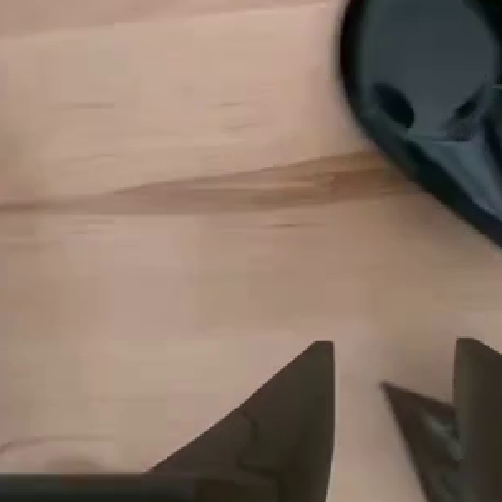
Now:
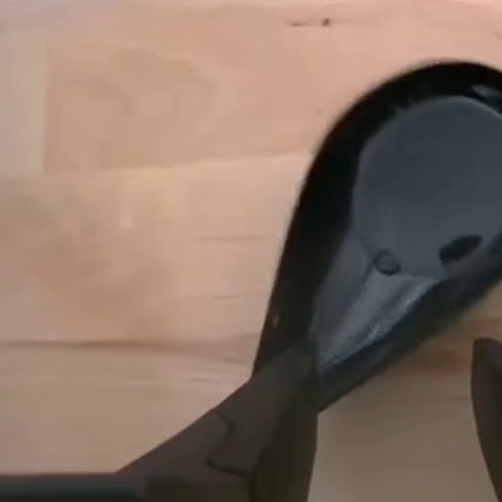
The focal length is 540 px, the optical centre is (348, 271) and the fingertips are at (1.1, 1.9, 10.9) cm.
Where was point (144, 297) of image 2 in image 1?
[13, 164]
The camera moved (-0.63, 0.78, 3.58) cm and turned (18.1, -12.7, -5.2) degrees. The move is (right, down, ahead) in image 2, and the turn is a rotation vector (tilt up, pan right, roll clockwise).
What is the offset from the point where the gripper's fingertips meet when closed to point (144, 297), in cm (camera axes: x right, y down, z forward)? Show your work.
Match in image 1: (13, 164)
Lens distortion: small, but there's too little parallax to triangulate reliably
Estimated depth ≈ 14.2 cm
Right of the camera = (x − centre x) × depth / focal length = (144 − 348) × 14.2 / 540 = -5.4 cm
Down from the camera = (y − centre y) × depth / focal length = (297 − 271) × 14.2 / 540 = 0.7 cm
From the fingertips = (right, down, depth) − fingertips = (-5.4, 0.7, 14.2) − (1.1, 1.9, 10.9) = (-6.5, -1.2, 3.3) cm
Between the fingers? no
